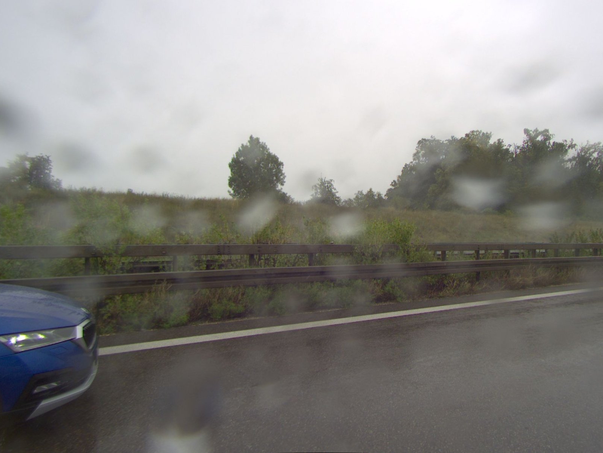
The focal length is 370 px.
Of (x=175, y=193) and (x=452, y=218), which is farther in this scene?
(x=452, y=218)

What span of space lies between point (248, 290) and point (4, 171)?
71546 mm

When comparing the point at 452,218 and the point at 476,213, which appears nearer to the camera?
the point at 452,218

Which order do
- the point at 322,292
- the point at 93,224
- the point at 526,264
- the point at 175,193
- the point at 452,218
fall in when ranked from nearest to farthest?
the point at 93,224, the point at 322,292, the point at 526,264, the point at 175,193, the point at 452,218

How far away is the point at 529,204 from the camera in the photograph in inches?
3034

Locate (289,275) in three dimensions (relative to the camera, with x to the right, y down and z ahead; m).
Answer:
(-0.22, 0.90, 7.22)

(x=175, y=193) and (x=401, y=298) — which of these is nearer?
(x=401, y=298)

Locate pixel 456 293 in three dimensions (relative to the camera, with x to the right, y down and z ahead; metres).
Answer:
(3.68, 1.53, 8.56)

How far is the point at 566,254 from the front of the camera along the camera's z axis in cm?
1172

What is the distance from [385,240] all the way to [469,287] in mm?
2652

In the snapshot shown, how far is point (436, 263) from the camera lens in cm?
899

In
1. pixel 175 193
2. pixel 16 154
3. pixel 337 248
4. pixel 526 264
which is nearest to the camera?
pixel 337 248

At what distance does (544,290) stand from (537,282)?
157cm

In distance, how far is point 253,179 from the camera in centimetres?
5296

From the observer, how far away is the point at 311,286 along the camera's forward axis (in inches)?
285

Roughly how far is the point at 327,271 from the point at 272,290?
48.0 inches

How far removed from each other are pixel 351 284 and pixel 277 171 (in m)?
51.9

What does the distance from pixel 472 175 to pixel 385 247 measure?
71553mm

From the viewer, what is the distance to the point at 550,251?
12.1 m

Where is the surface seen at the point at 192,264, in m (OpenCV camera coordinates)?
(-2.10, 0.71, 7.35)

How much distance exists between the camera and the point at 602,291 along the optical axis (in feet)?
29.6

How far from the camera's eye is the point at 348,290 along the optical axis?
7450mm

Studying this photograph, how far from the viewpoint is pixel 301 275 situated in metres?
7.35
